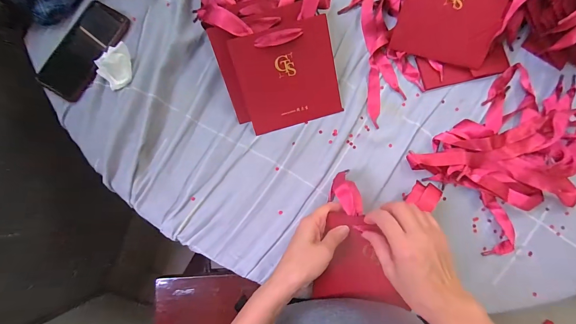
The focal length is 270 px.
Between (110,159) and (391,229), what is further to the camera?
(110,159)

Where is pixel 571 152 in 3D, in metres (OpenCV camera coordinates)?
(0.414, -0.013, 0.398)

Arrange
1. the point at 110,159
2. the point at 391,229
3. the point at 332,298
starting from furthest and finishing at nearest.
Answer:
the point at 110,159 > the point at 332,298 > the point at 391,229

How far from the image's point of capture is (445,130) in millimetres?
415

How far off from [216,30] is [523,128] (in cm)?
46.4

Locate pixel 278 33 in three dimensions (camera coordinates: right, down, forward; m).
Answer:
(-0.013, -0.174, 0.369)

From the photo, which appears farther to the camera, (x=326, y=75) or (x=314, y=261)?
(x=326, y=75)

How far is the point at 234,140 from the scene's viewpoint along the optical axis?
424 millimetres

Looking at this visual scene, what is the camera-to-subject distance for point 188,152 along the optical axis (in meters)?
0.42

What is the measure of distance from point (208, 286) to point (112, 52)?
1.886ft

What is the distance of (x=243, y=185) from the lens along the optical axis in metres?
0.41

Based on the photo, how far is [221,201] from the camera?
412mm

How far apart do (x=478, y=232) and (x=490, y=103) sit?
0.651ft

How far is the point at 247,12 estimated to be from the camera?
0.38 m

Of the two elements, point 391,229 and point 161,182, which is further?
point 161,182

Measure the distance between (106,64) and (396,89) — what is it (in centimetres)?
44.8

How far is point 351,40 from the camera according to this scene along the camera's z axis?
17.33 inches

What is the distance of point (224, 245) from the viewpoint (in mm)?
402

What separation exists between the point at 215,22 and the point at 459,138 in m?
0.38

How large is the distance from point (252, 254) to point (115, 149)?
10.21 inches

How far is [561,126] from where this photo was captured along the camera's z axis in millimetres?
377

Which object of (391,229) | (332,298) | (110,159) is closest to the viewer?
(391,229)

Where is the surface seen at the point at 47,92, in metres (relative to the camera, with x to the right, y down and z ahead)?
(-0.393, -0.114, 0.444)
